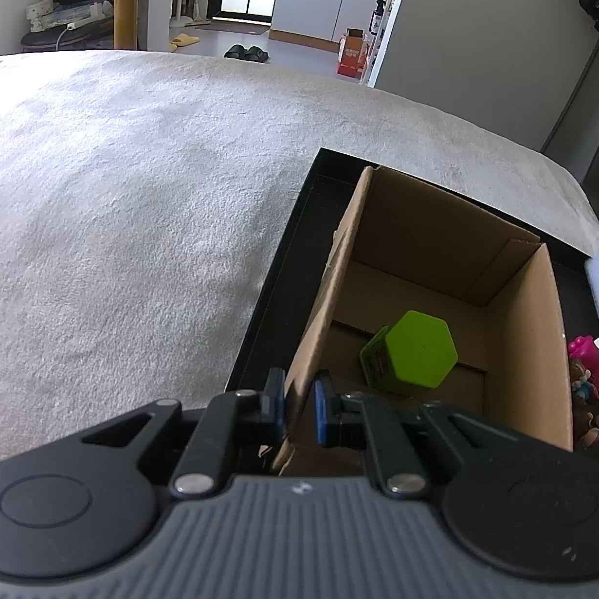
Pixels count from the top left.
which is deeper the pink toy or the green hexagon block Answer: pink toy
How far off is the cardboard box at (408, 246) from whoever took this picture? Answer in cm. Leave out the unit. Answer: 27.2
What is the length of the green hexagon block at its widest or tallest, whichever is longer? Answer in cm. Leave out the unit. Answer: 6.1
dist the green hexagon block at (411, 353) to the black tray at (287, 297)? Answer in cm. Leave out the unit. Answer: 10.5
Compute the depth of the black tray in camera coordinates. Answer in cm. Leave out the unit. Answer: 27.3
